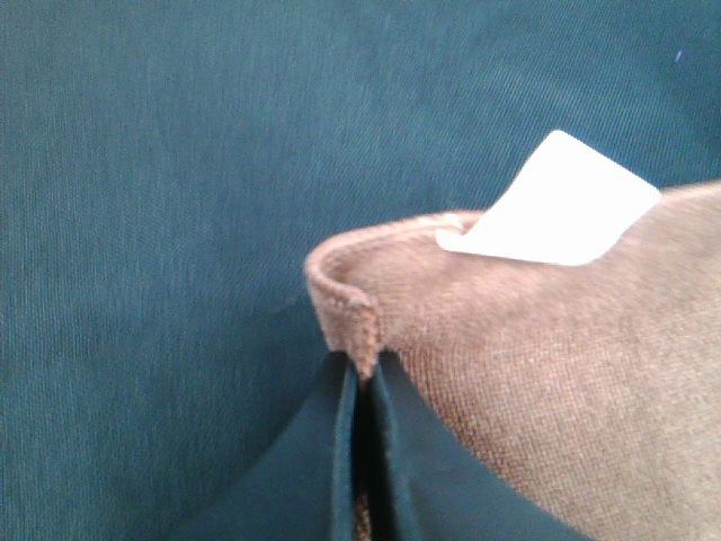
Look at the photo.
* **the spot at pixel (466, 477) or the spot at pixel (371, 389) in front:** spot at pixel (466, 477)
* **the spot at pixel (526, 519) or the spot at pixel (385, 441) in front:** spot at pixel (526, 519)
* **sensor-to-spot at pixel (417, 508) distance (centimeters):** 6.5
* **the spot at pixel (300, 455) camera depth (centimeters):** 7.8
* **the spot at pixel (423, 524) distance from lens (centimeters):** 6.1
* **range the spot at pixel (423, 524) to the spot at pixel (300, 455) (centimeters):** 2.3
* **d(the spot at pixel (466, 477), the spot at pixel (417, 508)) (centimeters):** 1.1
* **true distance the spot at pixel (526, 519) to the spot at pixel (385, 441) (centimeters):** 2.6
